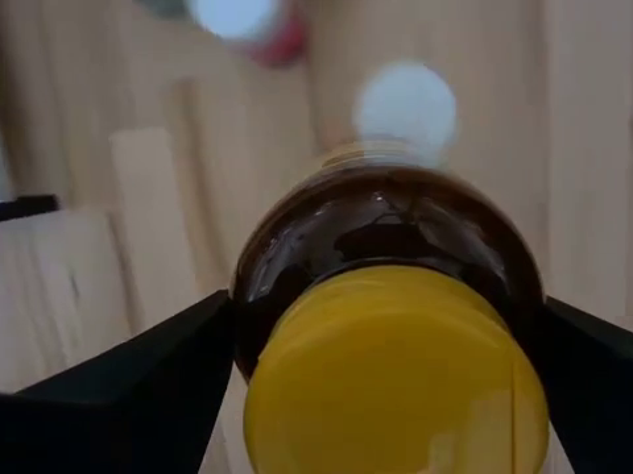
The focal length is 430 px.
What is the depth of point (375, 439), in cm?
6.6
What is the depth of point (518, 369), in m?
0.07
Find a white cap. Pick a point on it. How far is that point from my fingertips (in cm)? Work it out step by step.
Where the fingertips would meet: at (385, 315), depth ≈ 11.0 cm
White cap: at (247, 26), depth ≈ 18.3 cm
Forward = object depth − fingertip depth = 18.3 − 11.0 = 7.3 cm
Right of the fingertips ≈ -5.3 cm
Down from the fingertips ≈ -11.2 cm
Straight-line distance = √(forward² + right² + down²) = √(7.3² + (-5.3)² + (-11.2)²) = 14.4 cm
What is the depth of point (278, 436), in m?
0.07
